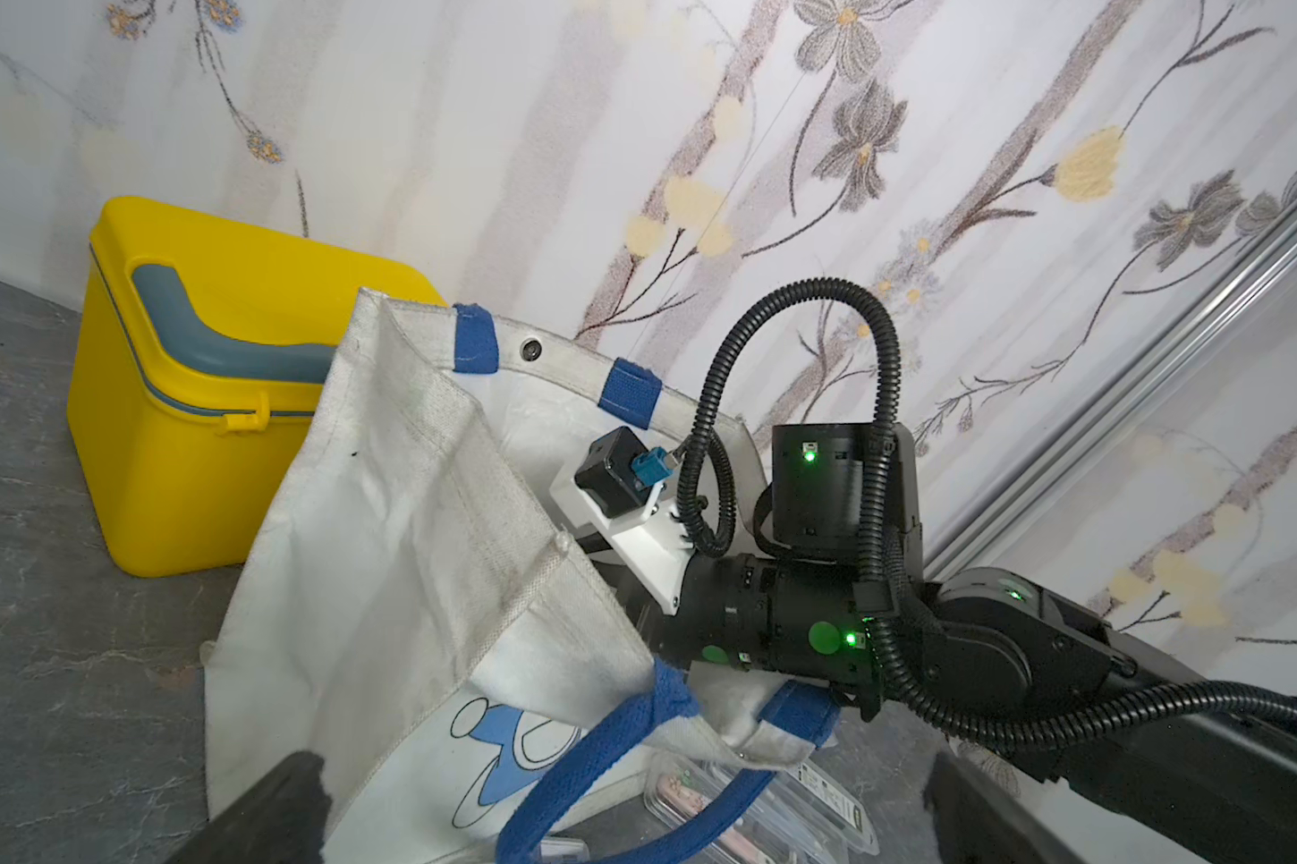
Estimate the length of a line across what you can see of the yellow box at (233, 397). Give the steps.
Physical size: about 20.0 cm
Opposite edges: (190, 570), (275, 231)
Size in pixels = sqrt((275 - 190)^2 + (570 - 231)^2) = 349 px
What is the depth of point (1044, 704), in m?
0.231
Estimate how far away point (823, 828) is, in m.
0.488
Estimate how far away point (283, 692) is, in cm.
30.2
